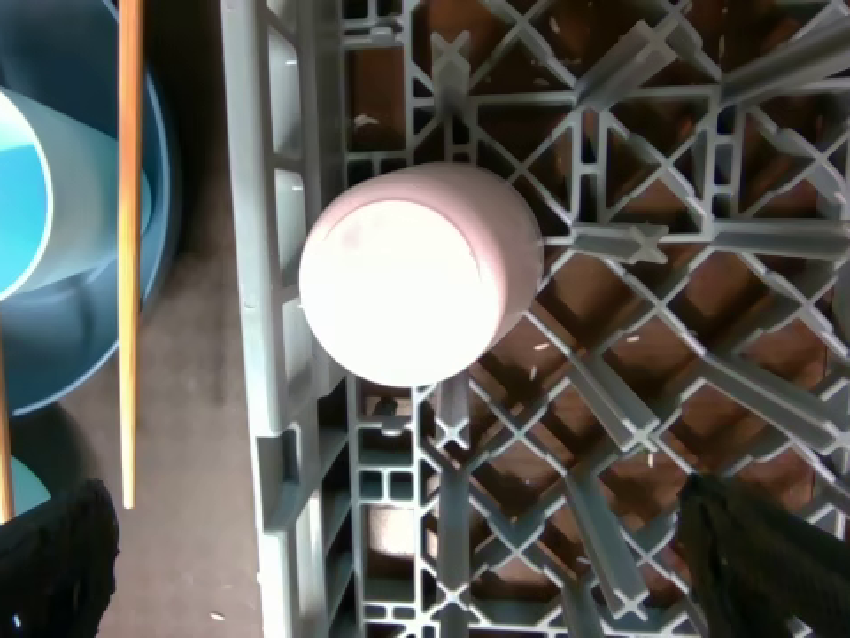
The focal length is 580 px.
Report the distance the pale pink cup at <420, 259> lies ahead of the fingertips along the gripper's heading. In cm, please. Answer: It's 6.6 centimeters.
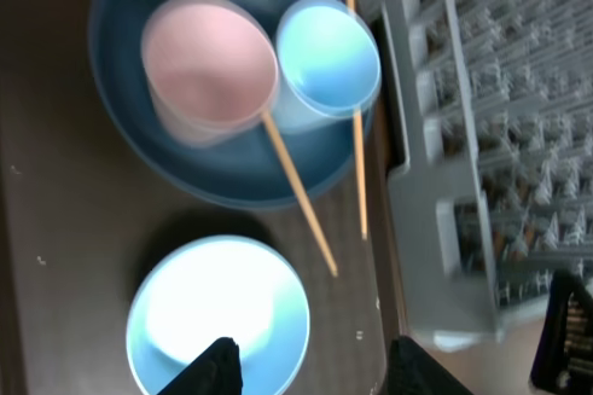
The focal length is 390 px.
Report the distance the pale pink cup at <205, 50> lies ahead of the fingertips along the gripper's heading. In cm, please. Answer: It's 17.7 centimeters.
